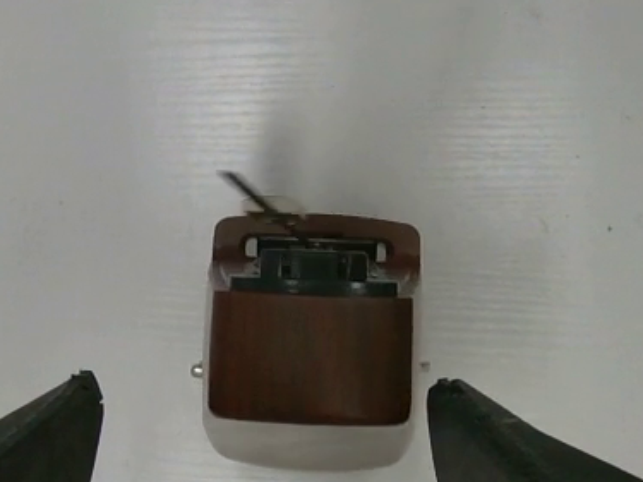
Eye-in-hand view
Question: distance camera the surface at x=33, y=417
[centimeters] Digits only.
Answer: 11.2

Question: Determine whether the surface at x=503, y=28 is positioned farther from the camera than the surface at x=575, y=481. Answer yes or no.
Answer: yes

Question: What's the camera's distance to the surface at x=162, y=445 (centimeters)? Digits only.
Answer: 31.0

Question: So how far away from us is the surface at x=376, y=21 in this picture (centimeters)? Digits only.
Answer: 33.9

Question: What depth would a depth sensor at the camera report for the surface at x=71, y=280 (centimeters)? Digits only.
Answer: 32.0

